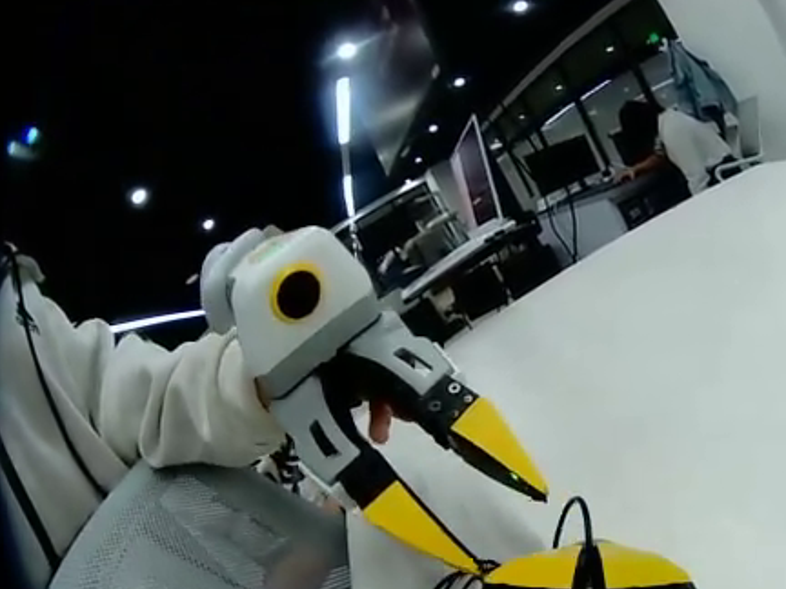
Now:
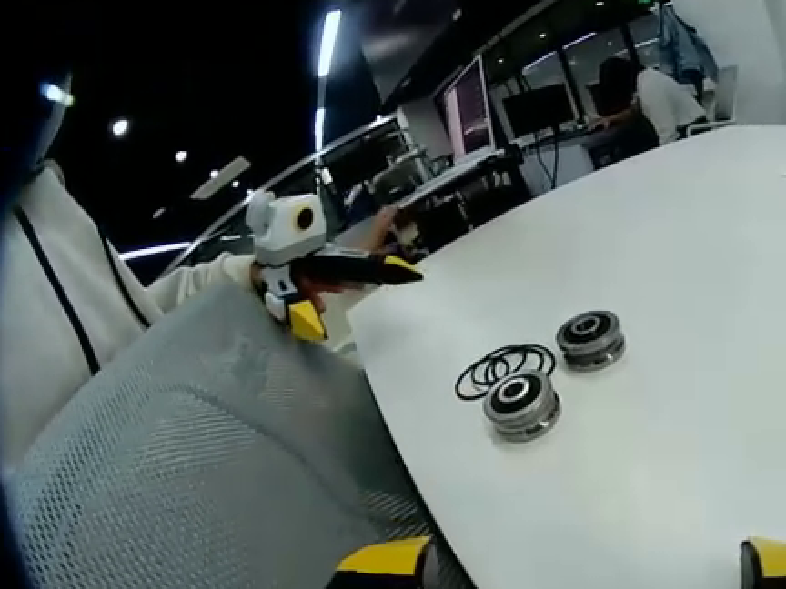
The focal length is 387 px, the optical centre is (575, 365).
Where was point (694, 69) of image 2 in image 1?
[713, 106]
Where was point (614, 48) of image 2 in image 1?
[630, 93]
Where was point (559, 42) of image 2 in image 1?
[576, 93]
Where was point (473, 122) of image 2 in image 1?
[480, 192]
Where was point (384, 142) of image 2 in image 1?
[412, 208]
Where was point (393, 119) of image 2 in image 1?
[423, 182]
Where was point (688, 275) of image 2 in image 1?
[739, 432]
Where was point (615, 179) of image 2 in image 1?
[645, 243]
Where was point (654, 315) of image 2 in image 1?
[685, 520]
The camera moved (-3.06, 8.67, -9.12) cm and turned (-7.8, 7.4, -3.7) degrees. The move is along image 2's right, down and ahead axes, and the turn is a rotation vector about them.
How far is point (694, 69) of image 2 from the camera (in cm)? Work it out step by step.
In image 1: (713, 106)
Lens distortion: too large to triangulate
Depth ≈ 179.4 cm
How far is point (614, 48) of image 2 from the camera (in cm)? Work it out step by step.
In image 1: (630, 93)
Lens distortion: too large to triangulate
Depth ≈ 288.0 cm
